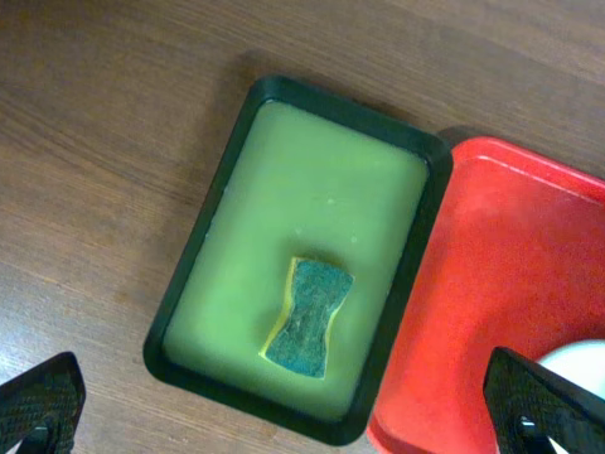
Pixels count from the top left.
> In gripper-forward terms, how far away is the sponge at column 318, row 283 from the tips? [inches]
8.9 inches
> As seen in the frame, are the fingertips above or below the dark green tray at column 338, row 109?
Below
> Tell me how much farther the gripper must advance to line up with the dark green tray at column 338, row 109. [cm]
30.9 centimeters
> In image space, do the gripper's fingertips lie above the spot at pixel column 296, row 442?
Yep
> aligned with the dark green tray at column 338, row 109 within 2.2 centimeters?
Nope
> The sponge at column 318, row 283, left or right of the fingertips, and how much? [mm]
Right 27 millimeters
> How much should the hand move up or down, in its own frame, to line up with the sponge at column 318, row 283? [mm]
Down 127 millimeters
